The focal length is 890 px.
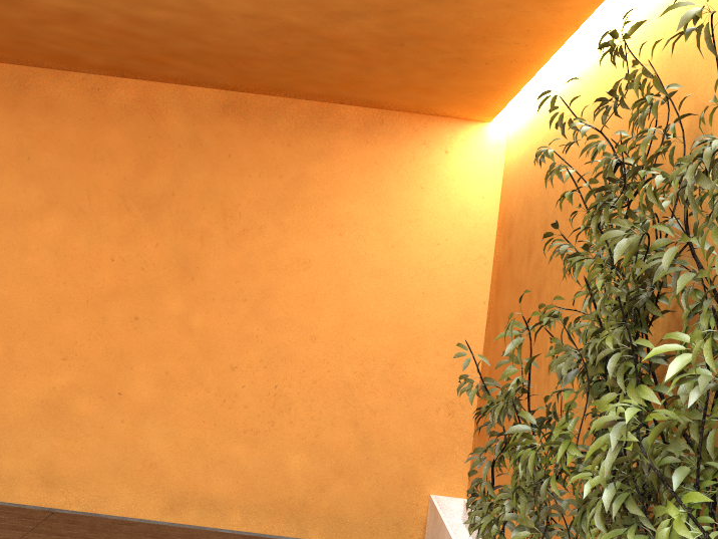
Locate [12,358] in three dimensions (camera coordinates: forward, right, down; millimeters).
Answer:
(6070, -2386, 615)

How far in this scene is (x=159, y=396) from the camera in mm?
6096

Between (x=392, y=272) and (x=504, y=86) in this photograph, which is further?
(x=392, y=272)

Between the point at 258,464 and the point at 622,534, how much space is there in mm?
4542

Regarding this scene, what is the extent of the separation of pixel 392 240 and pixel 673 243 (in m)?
3.33

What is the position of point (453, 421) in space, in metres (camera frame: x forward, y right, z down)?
(6.16, 0.65, 1.04)

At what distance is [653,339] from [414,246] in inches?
128

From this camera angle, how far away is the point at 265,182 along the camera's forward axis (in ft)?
20.2

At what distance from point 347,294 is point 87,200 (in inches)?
75.5

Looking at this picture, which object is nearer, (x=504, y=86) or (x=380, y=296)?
(x=504, y=86)

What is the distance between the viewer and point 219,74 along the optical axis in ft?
18.8

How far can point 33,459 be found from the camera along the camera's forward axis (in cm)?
606

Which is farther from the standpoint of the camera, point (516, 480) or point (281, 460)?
point (281, 460)

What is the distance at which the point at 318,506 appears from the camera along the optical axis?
6.11m

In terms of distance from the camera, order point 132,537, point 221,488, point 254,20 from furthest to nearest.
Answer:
point 221,488 → point 132,537 → point 254,20

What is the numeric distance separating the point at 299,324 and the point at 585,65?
8.94 ft

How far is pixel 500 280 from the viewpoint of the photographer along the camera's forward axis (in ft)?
19.1

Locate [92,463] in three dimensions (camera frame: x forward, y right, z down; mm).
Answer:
(6068, -1824, 1325)

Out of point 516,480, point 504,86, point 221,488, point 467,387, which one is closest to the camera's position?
point 516,480

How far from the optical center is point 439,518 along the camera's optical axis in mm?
5584

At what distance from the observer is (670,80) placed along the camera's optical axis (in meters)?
3.15

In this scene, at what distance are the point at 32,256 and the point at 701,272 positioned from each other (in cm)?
505

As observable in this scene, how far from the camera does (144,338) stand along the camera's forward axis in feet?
20.0
